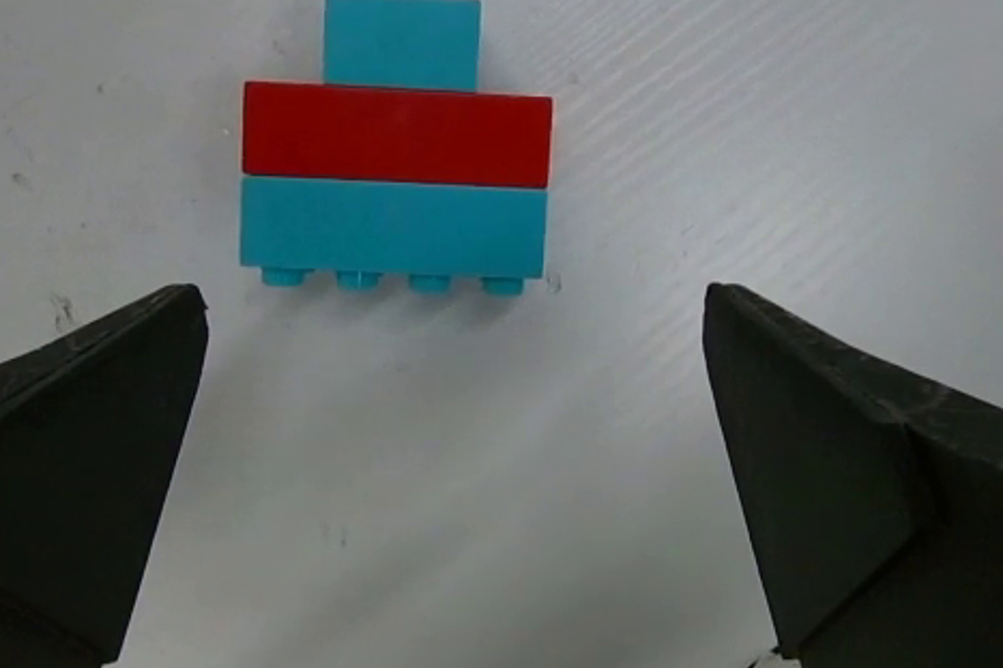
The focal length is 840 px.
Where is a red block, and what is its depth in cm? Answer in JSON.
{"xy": [306, 129], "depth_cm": 17.3}
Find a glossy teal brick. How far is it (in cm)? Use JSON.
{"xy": [385, 39], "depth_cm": 17.2}
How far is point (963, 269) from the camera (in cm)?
21.3
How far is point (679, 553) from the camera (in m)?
0.218
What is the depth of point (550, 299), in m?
0.210
